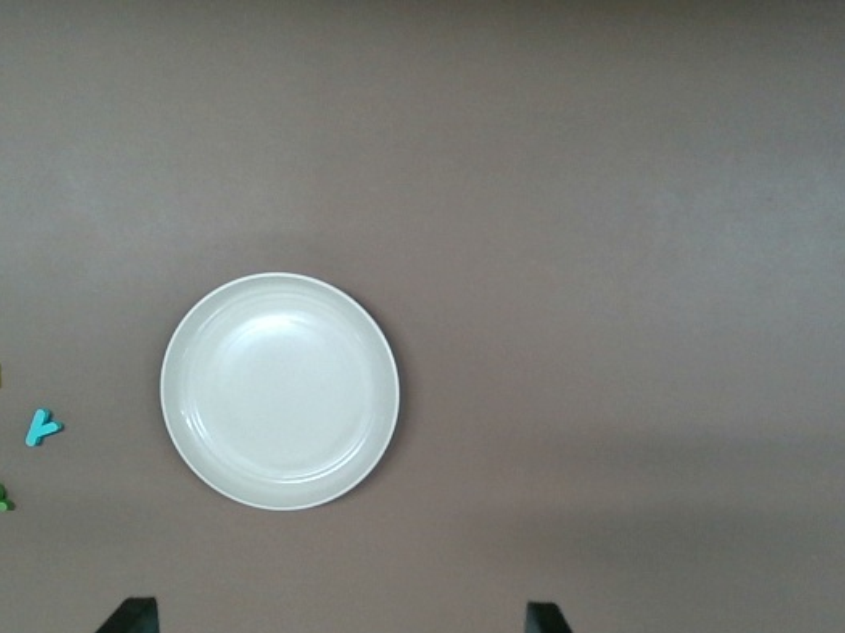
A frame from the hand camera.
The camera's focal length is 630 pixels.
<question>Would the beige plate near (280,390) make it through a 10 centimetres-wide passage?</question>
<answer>No</answer>
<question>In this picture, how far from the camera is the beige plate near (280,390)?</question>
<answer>0.532 metres</answer>
